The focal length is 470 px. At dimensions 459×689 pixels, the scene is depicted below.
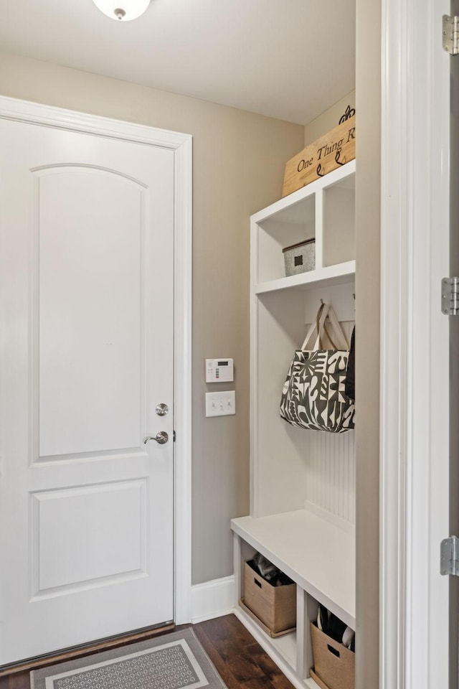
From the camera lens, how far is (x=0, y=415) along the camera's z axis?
188 cm

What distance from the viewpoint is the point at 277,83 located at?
2.12m

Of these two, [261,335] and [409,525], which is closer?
[409,525]

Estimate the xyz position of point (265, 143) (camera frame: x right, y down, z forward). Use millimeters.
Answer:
(184, -1042, 2410)

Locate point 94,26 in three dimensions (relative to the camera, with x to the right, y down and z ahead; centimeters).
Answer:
(-50, -118, 173)

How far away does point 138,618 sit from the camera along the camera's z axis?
6.91 ft

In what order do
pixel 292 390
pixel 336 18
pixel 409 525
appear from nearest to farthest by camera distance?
1. pixel 409 525
2. pixel 336 18
3. pixel 292 390

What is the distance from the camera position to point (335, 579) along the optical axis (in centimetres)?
174

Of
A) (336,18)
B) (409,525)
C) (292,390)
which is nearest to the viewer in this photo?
(409,525)

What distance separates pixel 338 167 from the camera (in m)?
1.85

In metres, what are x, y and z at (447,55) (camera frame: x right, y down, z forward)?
(0.49, -0.65, 1.04)

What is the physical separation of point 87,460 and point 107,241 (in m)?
0.97

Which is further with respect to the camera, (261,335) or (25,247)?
(261,335)

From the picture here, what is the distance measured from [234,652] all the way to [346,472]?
896 millimetres

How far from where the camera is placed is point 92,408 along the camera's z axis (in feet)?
6.69

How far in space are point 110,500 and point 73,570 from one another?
1.04 ft

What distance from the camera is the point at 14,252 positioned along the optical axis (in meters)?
1.90

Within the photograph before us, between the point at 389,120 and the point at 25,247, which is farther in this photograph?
the point at 25,247

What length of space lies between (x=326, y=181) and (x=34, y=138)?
4.00ft

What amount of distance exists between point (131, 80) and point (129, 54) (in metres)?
0.19

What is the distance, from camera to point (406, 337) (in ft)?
3.35

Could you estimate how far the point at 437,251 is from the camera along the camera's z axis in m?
1.04

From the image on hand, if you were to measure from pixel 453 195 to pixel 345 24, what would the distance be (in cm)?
108
